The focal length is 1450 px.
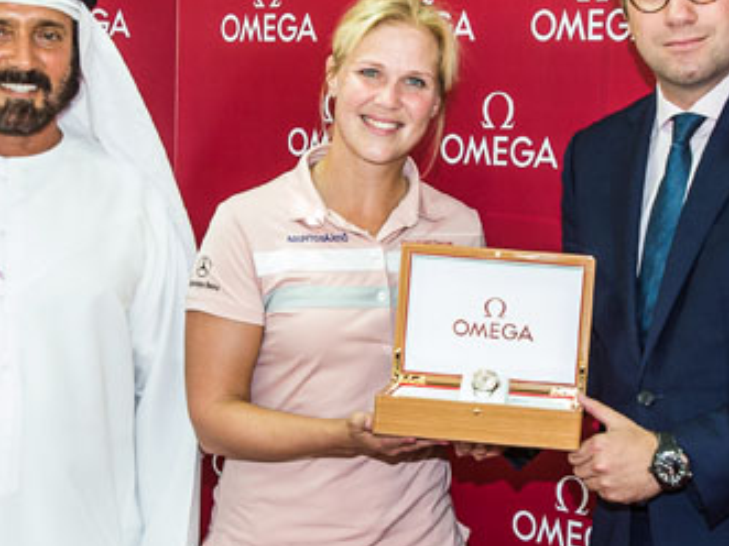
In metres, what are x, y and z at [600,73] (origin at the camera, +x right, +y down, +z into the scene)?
(0.54, -0.46, 3.34)

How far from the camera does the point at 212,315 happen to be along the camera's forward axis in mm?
2934

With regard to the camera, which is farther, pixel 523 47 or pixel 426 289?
pixel 523 47

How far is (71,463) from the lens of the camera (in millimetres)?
2982

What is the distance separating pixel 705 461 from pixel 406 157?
1017 mm

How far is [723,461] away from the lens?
237 cm

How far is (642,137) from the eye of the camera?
108 inches

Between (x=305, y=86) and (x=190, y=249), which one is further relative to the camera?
(x=305, y=86)

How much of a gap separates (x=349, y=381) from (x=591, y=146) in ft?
2.22

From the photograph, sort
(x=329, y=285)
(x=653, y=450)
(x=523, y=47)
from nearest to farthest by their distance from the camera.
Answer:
1. (x=653, y=450)
2. (x=329, y=285)
3. (x=523, y=47)

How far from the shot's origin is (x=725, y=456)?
237cm

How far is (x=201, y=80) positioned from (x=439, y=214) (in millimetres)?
1356

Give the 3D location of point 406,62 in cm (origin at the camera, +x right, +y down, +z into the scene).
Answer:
(9, -43, 297)

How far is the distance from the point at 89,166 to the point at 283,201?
1.41 feet

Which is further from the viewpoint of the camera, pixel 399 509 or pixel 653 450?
pixel 399 509

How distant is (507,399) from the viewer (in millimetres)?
2577

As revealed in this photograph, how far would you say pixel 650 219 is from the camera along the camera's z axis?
8.59ft

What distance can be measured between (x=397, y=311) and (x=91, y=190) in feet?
2.60

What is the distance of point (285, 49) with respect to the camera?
4.01 m

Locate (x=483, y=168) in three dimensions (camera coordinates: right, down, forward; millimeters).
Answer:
(295, -258, 3586)

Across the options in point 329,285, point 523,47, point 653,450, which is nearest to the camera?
point 653,450

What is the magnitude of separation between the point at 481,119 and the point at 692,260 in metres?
1.20

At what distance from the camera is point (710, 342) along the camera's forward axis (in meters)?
2.47
